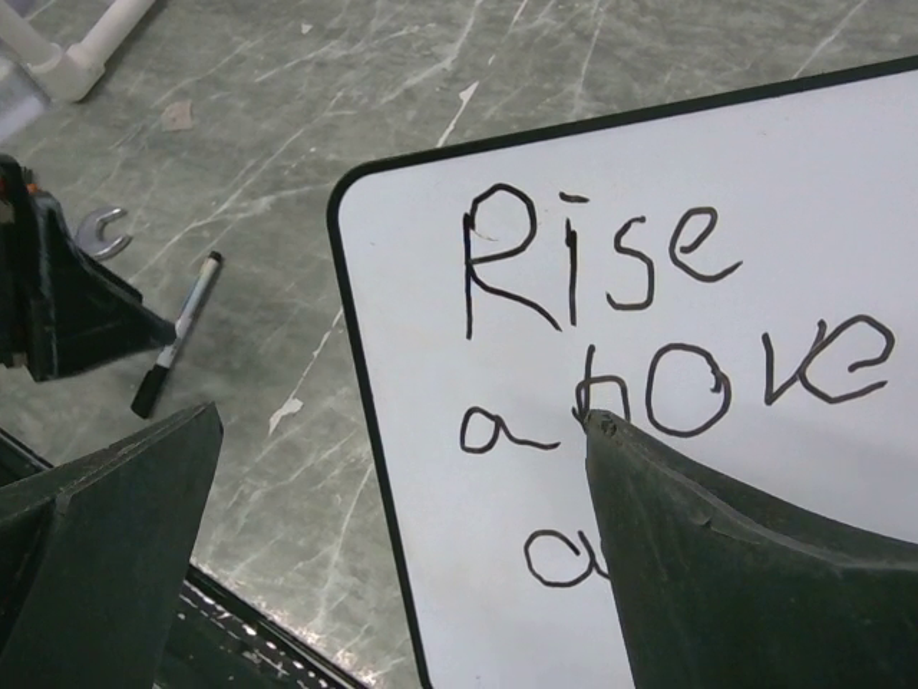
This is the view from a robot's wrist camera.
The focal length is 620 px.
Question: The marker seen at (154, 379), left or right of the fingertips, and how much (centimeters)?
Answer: 19.9 centimeters to the left

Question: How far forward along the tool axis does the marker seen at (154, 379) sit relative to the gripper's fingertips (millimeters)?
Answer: Approximately 201 millimeters

